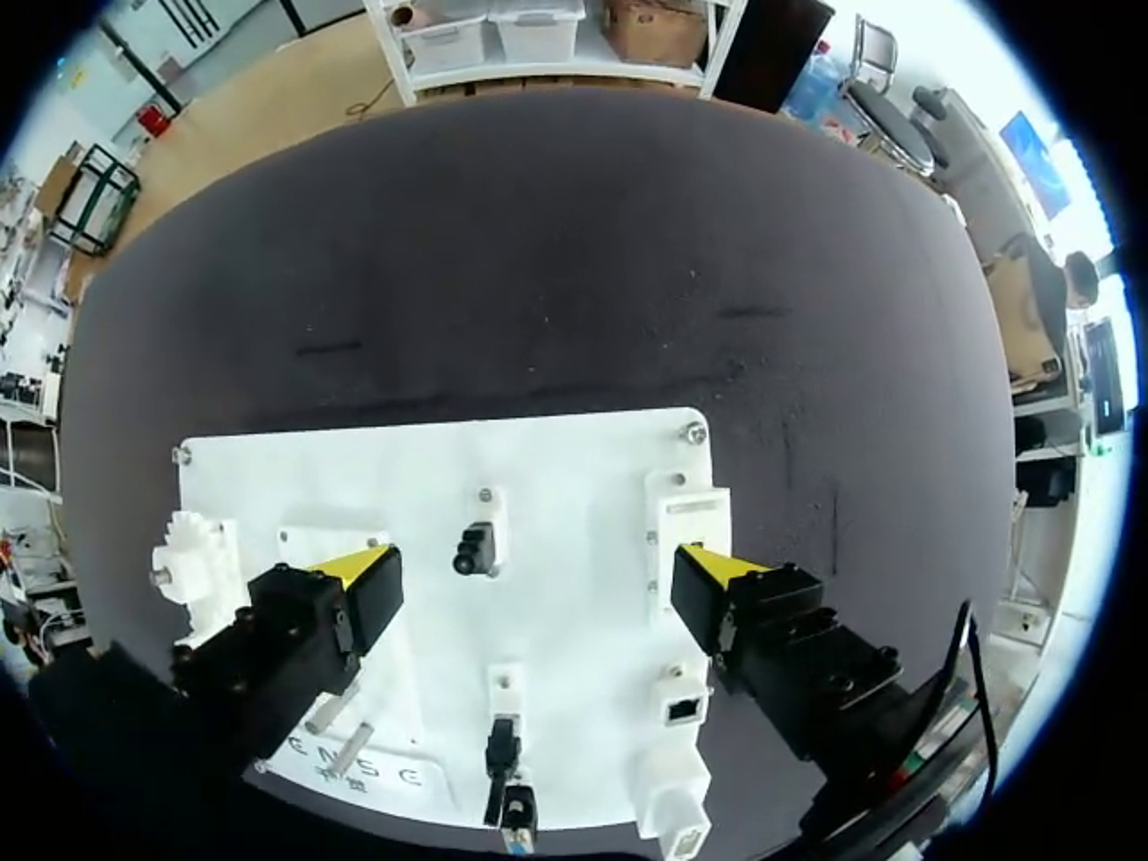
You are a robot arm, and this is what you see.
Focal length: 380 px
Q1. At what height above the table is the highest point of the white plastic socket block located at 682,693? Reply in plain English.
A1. Its top is 0.026 m up.

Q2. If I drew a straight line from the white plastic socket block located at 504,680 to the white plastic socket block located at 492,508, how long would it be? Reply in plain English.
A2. Somewhere around 0.081 m.

